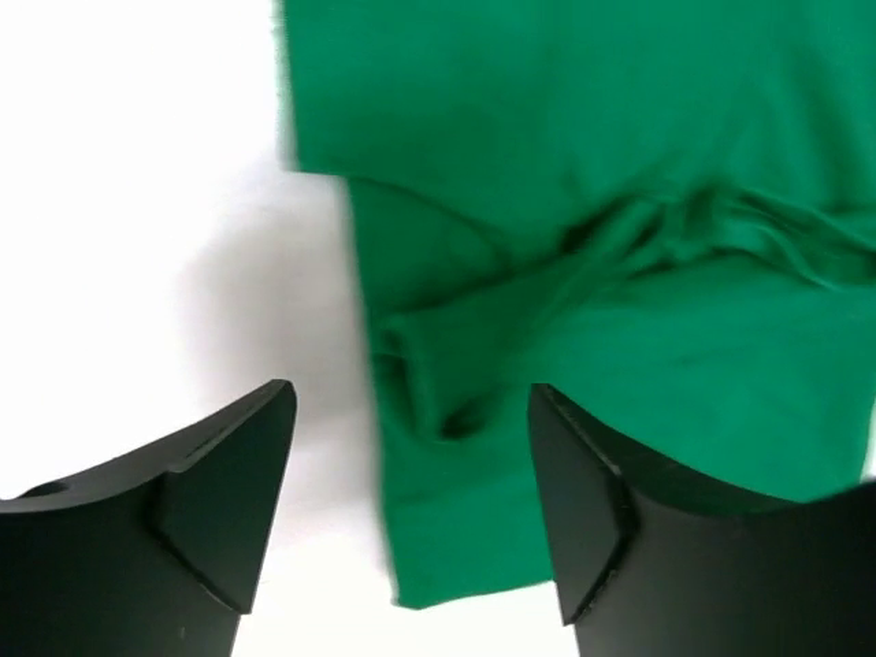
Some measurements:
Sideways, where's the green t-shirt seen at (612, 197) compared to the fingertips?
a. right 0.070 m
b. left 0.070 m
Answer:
a
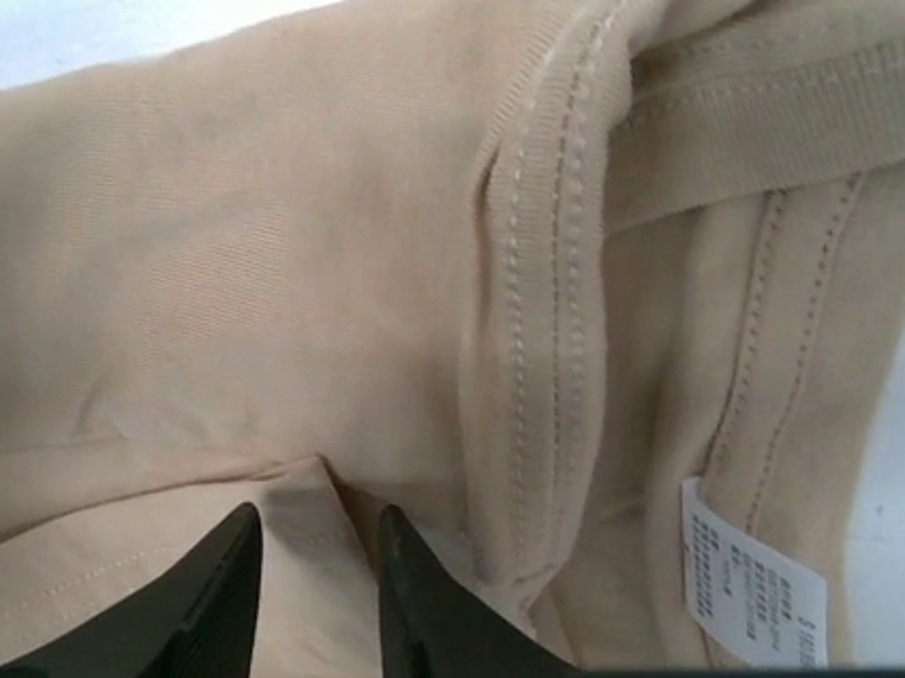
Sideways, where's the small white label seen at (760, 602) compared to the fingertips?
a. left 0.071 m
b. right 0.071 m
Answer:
b
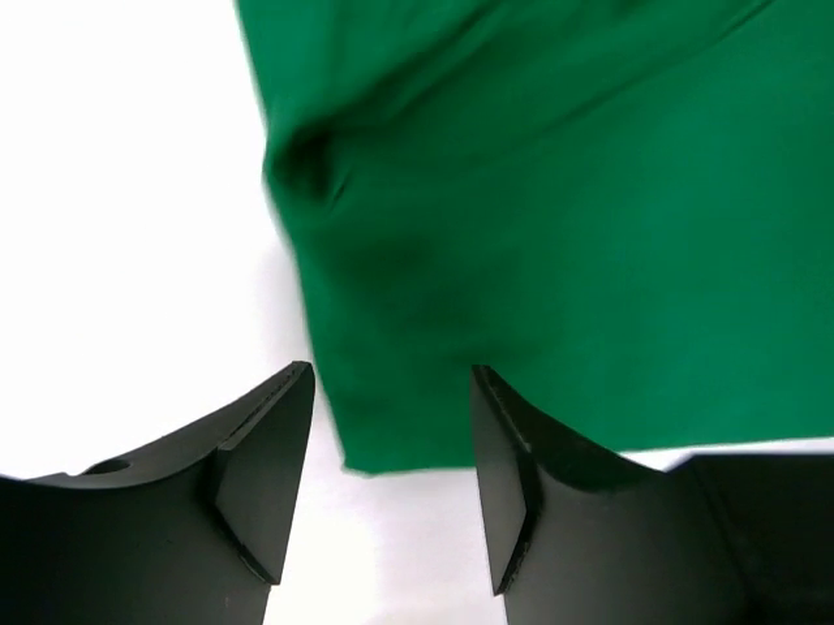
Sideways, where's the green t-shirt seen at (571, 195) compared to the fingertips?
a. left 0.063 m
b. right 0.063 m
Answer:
b
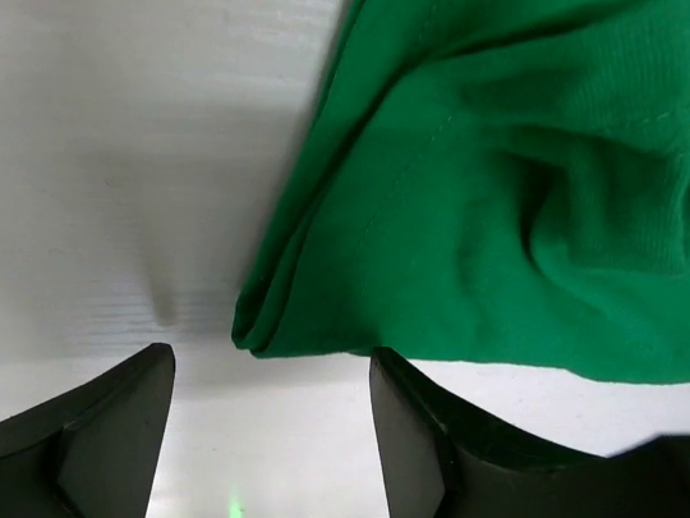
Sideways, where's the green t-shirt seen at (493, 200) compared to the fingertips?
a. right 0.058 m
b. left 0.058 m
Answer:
a
